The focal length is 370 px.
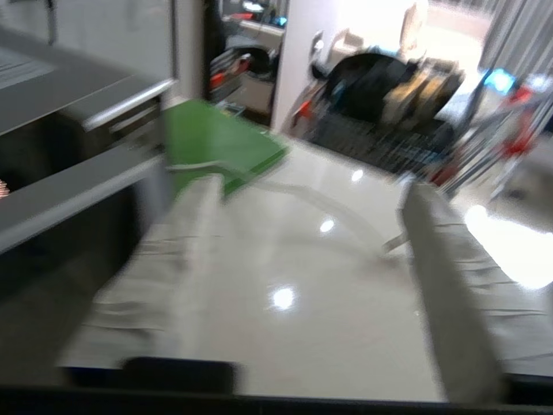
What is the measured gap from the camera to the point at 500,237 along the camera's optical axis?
2.286 ft

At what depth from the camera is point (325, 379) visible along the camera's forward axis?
0.453 metres

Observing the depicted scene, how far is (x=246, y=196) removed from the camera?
0.710m

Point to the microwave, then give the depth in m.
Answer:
(21, 150), 0.283 m

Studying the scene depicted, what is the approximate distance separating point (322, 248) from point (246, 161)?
0.840 feet

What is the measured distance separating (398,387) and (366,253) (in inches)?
8.85

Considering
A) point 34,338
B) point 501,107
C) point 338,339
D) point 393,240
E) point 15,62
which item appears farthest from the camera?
point 501,107

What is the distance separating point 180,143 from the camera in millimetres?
793

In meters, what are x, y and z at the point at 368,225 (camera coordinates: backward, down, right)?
(-0.683, 0.032, 0.166)

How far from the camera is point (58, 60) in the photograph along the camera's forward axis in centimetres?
40.1

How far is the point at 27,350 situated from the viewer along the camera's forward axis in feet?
0.960

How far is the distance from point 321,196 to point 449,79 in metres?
0.747

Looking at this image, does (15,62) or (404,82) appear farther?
(404,82)

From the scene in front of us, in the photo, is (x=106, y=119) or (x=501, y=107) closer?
(x=106, y=119)

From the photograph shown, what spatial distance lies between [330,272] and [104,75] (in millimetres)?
412

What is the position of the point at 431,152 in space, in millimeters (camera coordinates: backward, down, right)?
(-1177, -174, 488)

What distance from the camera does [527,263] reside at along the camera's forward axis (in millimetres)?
655

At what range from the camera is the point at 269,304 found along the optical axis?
0.532m
